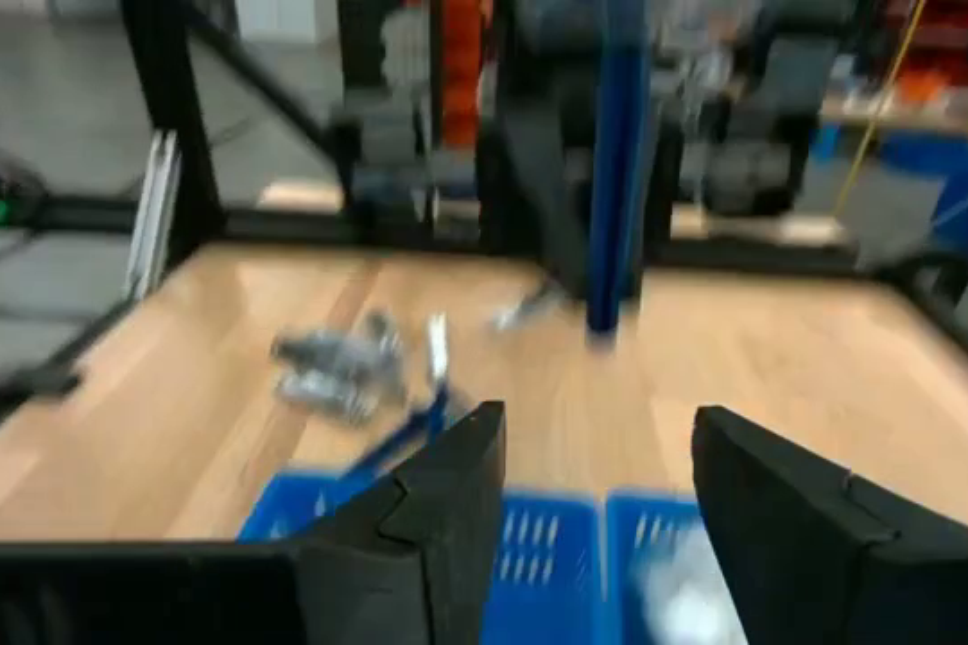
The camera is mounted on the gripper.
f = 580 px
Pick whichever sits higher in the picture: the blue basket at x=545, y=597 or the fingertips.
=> The fingertips are higher in the picture.
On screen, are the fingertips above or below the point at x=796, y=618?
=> In the photo, the fingertips are above the point at x=796, y=618.
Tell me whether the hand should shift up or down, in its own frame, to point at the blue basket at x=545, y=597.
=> You'd move down.
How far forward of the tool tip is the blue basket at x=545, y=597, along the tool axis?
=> That'd be 12.0cm.
